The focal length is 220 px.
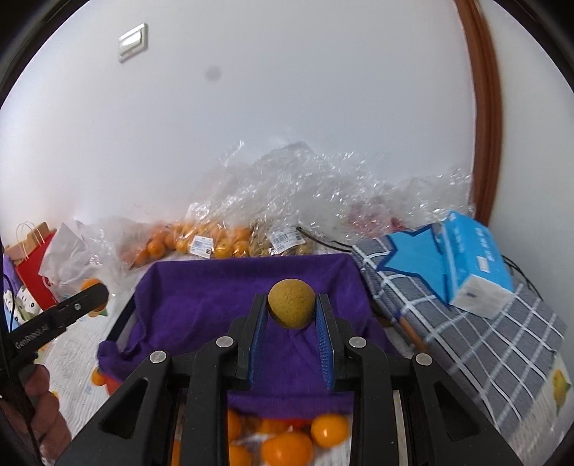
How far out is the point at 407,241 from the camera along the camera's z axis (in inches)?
11.78

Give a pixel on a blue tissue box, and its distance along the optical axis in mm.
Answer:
[474, 262], 192 mm

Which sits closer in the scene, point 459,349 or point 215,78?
point 459,349

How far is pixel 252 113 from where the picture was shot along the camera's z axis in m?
0.371

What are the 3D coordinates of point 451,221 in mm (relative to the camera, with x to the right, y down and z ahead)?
(248, -36, 276)

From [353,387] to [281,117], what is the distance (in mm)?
432

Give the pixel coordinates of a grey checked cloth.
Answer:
(484,351)

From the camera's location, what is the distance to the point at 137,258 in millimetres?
368

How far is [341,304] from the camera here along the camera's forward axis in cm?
26.4

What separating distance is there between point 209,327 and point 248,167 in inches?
12.01

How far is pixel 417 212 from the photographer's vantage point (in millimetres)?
388

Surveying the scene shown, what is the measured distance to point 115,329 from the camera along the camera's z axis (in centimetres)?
21.8

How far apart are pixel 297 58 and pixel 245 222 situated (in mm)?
344

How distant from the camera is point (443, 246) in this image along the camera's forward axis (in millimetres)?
289

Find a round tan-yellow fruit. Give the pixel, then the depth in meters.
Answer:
(291,304), 0.108 meters

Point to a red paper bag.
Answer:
(32, 276)

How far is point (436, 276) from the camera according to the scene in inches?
9.88

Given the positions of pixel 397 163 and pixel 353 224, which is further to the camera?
pixel 397 163

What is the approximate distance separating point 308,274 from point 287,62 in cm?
39.2

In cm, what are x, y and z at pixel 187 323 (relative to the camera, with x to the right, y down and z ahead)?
(-14.3, 10.9, 26.4)

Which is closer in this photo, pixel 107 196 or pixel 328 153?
pixel 328 153
